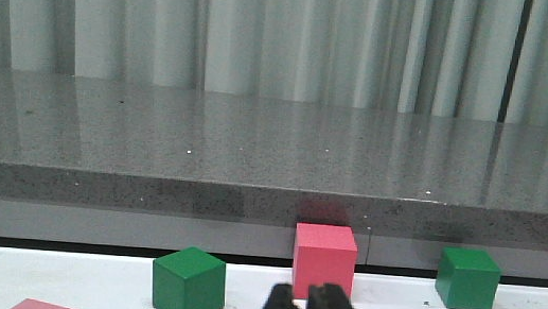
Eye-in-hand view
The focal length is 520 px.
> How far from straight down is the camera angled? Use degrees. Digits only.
77
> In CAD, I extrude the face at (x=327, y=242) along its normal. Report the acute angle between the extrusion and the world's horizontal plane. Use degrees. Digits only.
87
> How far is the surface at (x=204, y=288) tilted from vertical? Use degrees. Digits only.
1
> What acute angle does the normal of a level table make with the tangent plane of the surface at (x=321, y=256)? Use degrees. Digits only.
0
